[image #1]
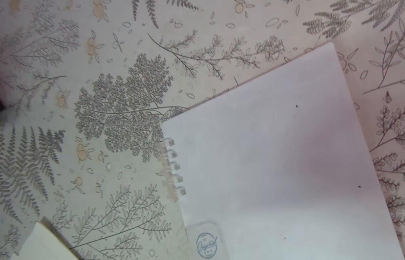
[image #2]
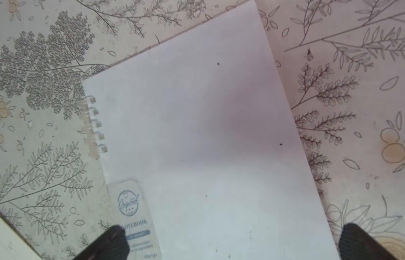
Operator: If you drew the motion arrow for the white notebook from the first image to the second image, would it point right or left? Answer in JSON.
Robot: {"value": "left"}
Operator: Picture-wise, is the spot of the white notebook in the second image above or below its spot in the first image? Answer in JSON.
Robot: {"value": "above"}
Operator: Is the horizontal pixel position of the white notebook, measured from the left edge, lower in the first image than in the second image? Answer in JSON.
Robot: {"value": "no"}
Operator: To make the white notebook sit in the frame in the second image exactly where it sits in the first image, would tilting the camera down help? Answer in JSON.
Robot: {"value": "no"}
